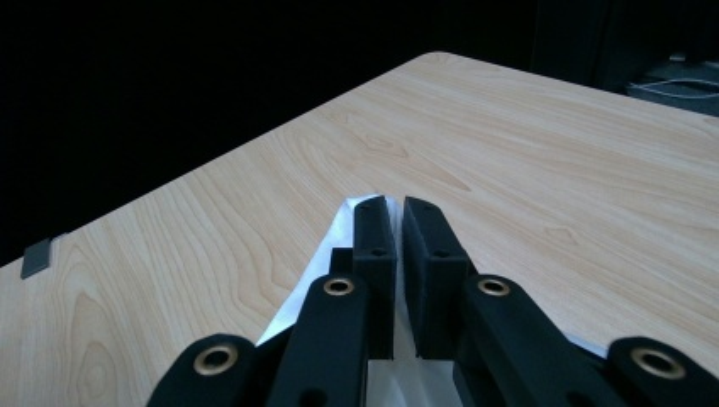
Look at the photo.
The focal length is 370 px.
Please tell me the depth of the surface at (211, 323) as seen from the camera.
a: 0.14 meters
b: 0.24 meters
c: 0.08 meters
b: 0.24 meters

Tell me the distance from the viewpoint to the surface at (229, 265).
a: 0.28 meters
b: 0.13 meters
a: 0.28 meters

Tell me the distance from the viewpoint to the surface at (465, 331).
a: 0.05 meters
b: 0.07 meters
b: 0.07 meters

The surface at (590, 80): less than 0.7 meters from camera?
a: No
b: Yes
a: No

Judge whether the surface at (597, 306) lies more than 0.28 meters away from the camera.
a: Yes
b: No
b: No

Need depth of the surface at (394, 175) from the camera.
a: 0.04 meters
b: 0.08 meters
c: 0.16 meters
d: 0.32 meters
d: 0.32 meters

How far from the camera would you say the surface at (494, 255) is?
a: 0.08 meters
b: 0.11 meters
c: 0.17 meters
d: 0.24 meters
d: 0.24 meters

